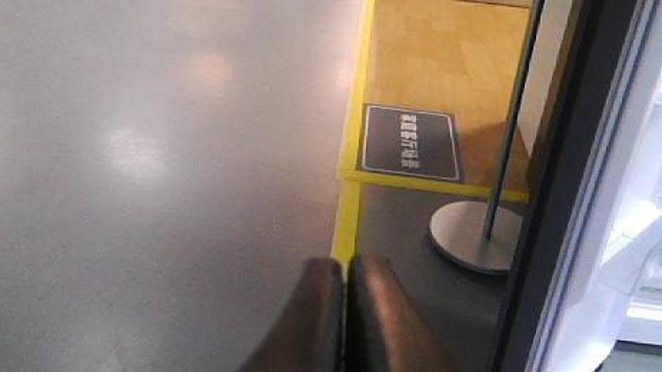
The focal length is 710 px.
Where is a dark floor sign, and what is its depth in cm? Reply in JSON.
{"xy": [408, 142], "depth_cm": 213.5}
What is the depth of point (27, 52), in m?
2.480
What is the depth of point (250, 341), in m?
1.355
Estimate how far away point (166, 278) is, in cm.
149.3
